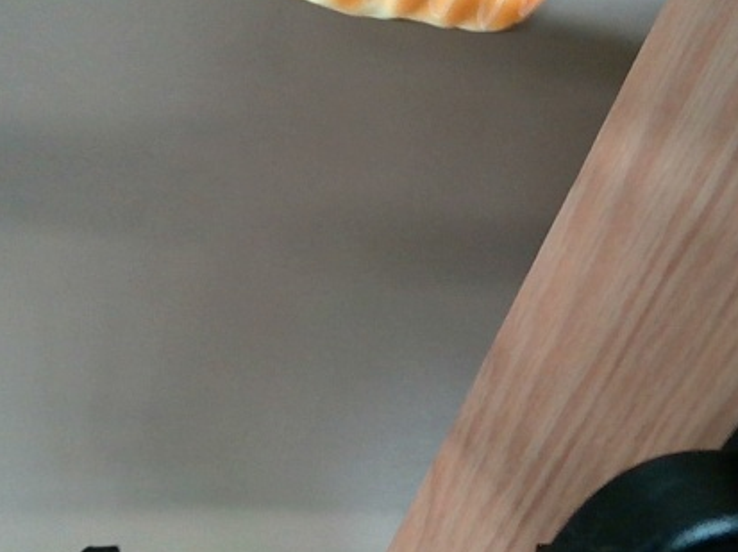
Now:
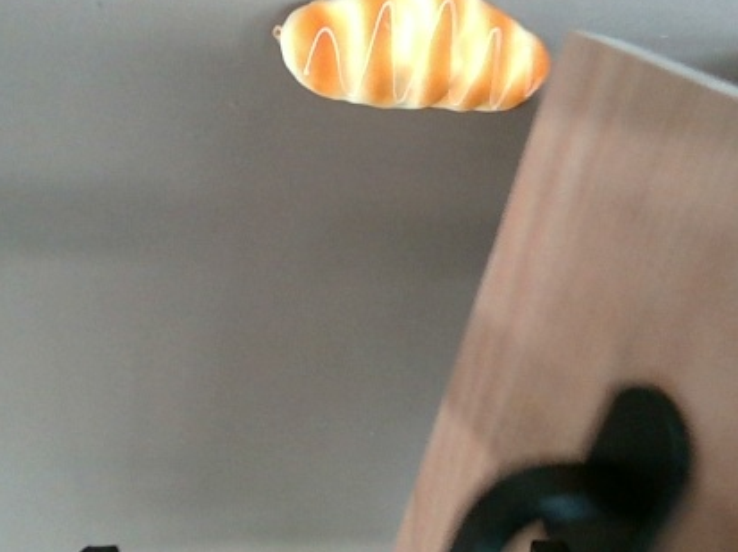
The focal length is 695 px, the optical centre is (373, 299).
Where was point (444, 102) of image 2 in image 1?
[422, 13]
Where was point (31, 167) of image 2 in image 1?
out of view
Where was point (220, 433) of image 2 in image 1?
[145, 388]
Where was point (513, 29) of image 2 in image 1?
out of view
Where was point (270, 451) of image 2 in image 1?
[202, 411]
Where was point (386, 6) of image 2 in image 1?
out of view
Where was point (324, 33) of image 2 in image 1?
out of view
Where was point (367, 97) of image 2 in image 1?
out of view
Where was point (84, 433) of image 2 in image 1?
out of view
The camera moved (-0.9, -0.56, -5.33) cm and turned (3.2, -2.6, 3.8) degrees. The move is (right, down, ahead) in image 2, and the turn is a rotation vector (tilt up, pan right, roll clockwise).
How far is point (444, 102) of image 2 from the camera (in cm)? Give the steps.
In image 1: (422, 13)
Lens distortion: small
With the camera's turn undone = (422, 13) rotated by (-3.2, 2.6, -3.8) degrees = (435, 53)
Disparity in y = 53 − 102 = -49 px
Pixels from centre = 53 − 299 = -246 px
Depth = (focal length × move down − pixels from centre × move ahead) ÷ disparity = (695 × (-0.56) − (-246) × (-5.33)) ÷ (-49) = (-389.2 − 1311.18) ÷ (-49) = -1700.38 ÷ (-49) = 34.7 cm
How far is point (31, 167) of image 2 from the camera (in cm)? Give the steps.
In image 1: out of view, so can't triangulate
Estimated depth ≈ 34.2 cm
